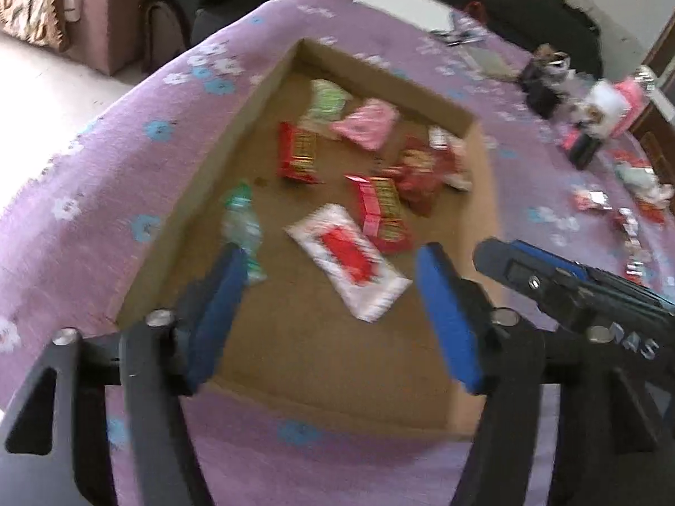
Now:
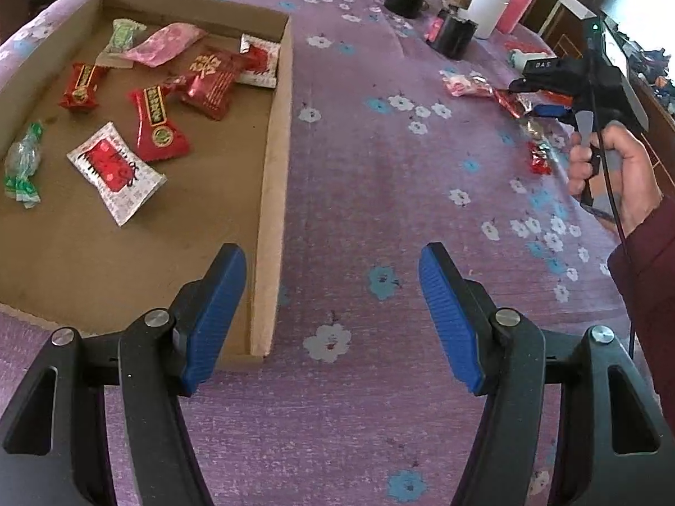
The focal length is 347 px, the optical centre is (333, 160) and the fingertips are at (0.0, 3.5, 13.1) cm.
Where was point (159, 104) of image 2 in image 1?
[392, 199]
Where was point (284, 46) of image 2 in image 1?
[474, 149]
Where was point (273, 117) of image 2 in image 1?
[470, 223]
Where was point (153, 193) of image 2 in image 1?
[399, 295]
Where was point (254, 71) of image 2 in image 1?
[449, 170]
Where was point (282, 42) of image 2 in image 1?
[467, 142]
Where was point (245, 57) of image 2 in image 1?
[446, 156]
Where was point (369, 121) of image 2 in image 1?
[527, 230]
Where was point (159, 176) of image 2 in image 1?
[404, 278]
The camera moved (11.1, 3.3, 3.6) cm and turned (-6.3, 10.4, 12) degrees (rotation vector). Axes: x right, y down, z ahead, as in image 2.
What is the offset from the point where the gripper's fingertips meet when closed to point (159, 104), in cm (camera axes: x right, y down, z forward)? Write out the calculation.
In image 1: (392, 199)
Lens distortion: too large to triangulate
Depth ≈ 20.4 cm
Right of the camera ≈ -11.3 cm
Down from the camera ≈ -3.7 cm
Offset = (right, down, depth) - fingertips = (-11.3, -3.7, 20.4) - (0.0, 3.5, 13.1) = (-11.3, -7.2, 7.3) cm
Between the fingers? no
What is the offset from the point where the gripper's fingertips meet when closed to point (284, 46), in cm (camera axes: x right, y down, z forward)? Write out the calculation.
In image 1: (474, 149)
Lens distortion: too large to triangulate
Depth ≈ 29.1 cm
Right of the camera ≈ -4.3 cm
Down from the camera ≈ -10.0 cm
Offset = (right, down, depth) - fingertips = (-4.3, -10.0, 29.1) - (0.0, 3.5, 13.1) = (-4.3, -13.5, 16.0) cm
Between the fingers? no
